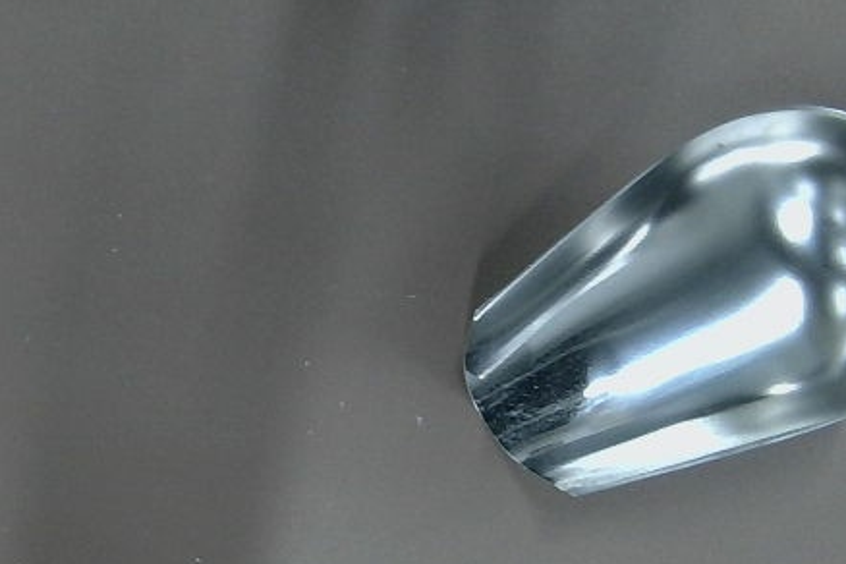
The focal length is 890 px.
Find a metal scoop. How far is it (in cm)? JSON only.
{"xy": [756, 290], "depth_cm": 28.5}
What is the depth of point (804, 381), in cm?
28.5
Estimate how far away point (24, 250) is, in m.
0.31
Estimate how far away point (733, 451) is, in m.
0.29
